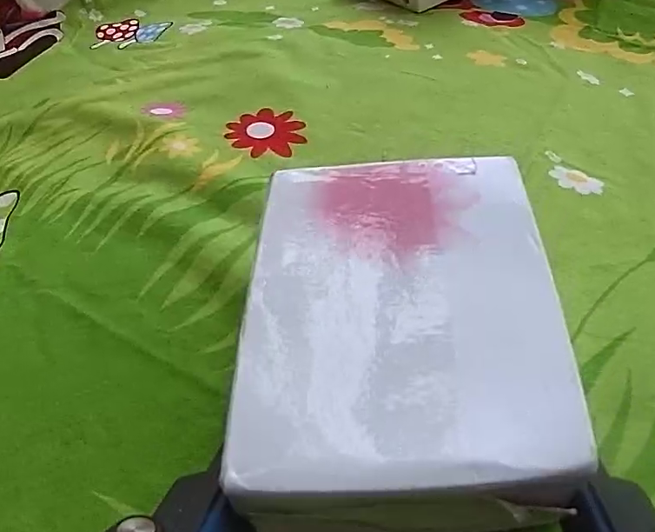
In this picture, how far from the camera is the point at 148,148?
A) 46 cm
B) 22 cm
C) 11 cm
D) 96 cm
B
Work out how far the point at 598,92 is from the camera's viewpoint.
A) 49 cm
B) 23 cm
B
What's the distance from my viewpoint to the point at 645,139?
A) 40 cm
B) 20 cm
C) 81 cm
B
